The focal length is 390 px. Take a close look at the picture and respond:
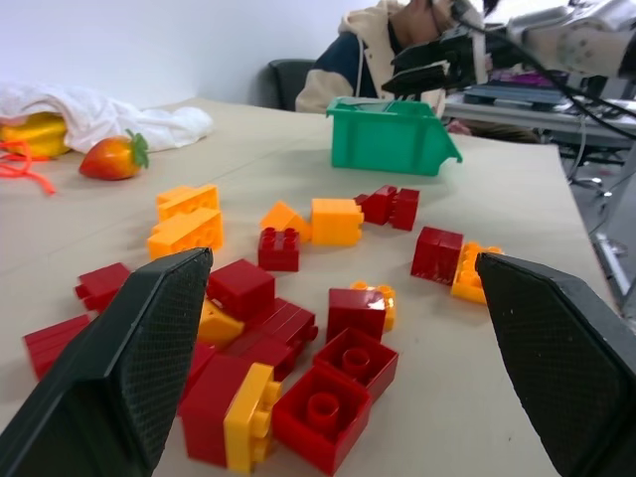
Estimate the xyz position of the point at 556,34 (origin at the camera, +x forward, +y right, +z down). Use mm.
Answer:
(382, 234, -204)

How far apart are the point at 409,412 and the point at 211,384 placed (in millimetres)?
97

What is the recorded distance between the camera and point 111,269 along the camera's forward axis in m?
0.260

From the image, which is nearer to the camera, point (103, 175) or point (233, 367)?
point (233, 367)

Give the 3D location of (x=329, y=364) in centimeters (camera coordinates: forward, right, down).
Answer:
(18.9, 0.5, 6.0)

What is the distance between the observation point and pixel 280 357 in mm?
201

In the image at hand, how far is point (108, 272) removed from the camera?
0.839 feet

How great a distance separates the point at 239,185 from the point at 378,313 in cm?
30.7

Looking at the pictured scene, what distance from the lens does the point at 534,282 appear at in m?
0.076

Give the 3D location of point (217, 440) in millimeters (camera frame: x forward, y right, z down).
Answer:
(156, -40, 80)

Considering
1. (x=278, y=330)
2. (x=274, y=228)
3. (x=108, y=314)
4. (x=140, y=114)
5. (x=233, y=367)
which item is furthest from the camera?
(x=140, y=114)

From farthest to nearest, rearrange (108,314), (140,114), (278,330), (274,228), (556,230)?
(140,114) > (556,230) > (274,228) > (278,330) > (108,314)

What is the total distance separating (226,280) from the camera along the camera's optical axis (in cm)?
23.2

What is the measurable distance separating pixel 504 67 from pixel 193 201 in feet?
1.165

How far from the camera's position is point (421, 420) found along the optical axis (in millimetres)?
188

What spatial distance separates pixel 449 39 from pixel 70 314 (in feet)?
1.409

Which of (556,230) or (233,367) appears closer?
(233,367)

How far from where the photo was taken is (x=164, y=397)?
0.072 metres

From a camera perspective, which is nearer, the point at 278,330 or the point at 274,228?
the point at 278,330

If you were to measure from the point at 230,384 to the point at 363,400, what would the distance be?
5.8cm

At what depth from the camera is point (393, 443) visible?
17.6cm

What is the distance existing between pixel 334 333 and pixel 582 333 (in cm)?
16.6

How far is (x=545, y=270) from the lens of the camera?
8.1 centimetres
